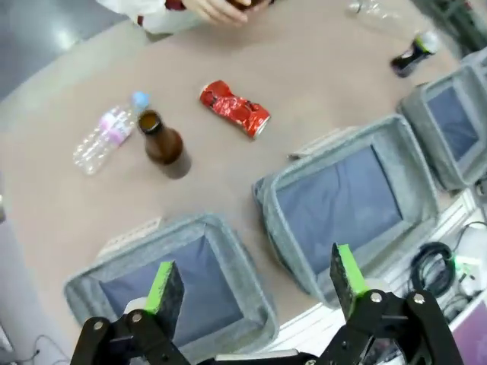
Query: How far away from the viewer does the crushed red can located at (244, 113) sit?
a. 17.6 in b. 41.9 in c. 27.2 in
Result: a
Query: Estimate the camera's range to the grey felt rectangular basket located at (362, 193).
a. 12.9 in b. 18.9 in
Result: b
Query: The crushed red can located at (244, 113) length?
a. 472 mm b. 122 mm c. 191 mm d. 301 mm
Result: b
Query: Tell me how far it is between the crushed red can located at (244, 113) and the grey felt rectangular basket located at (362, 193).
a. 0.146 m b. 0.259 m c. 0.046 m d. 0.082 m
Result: b
